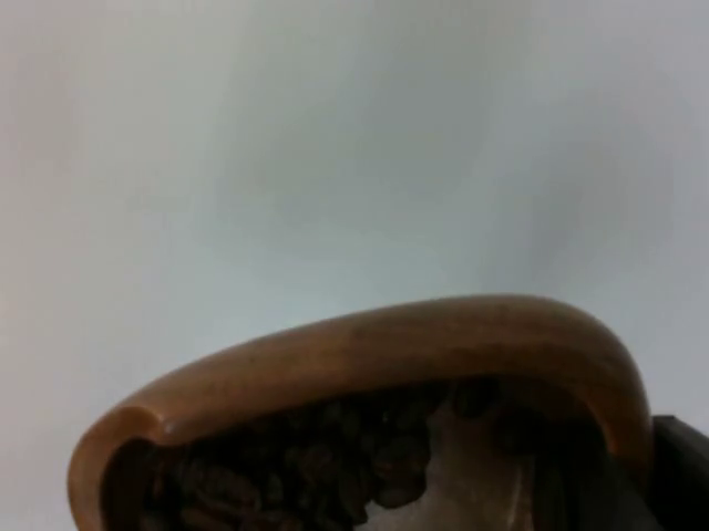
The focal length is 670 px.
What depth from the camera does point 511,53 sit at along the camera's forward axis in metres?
0.268

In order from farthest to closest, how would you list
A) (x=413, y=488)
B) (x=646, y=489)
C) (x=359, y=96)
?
(x=359, y=96), (x=413, y=488), (x=646, y=489)

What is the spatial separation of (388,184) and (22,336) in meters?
0.160

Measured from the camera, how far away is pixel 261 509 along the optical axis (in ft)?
0.415

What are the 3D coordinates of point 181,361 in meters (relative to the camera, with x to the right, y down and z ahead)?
(-0.070, 0.031, 0.277)

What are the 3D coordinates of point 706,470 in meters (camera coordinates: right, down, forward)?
(0.052, 0.027, 0.100)

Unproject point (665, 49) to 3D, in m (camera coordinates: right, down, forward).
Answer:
(0.123, -0.093, 0.268)

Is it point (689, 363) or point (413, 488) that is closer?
point (413, 488)

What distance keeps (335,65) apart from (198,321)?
0.381 ft

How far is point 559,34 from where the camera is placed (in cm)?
26.7

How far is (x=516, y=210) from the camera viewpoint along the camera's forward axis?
274 mm

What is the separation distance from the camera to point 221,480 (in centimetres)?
12.3

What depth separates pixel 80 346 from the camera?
0.276 meters

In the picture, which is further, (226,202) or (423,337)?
(226,202)

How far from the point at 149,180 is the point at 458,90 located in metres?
0.128

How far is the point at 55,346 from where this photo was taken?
0.906 feet

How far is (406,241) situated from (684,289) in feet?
0.376

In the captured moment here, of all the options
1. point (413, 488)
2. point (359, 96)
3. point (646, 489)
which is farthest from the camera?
point (359, 96)

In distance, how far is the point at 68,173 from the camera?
10.63 inches

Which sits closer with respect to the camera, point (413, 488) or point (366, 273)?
point (413, 488)

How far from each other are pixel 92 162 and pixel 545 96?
181 mm

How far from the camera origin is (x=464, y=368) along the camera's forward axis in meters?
0.107

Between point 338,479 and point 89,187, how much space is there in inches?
7.49
